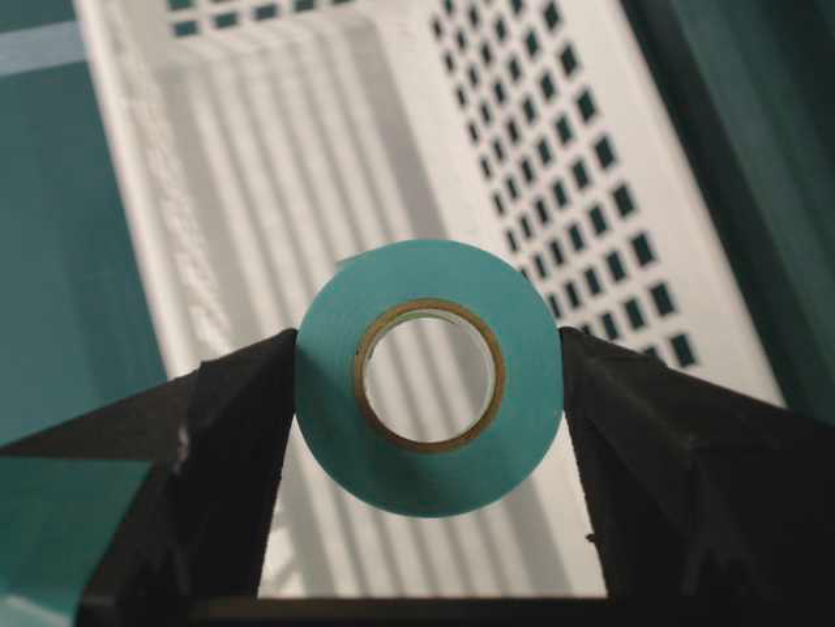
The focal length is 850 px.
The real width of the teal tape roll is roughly 4.7 cm.
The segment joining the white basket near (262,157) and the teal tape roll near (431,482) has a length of 22.0 cm.
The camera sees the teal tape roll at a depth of 14.7 cm.
